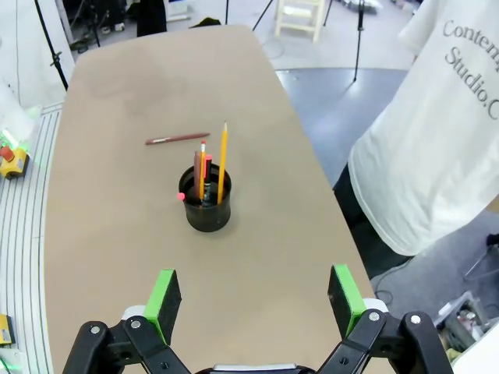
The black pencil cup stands 94 millimeters high.
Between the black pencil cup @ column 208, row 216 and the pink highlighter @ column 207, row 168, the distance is 76 millimeters.
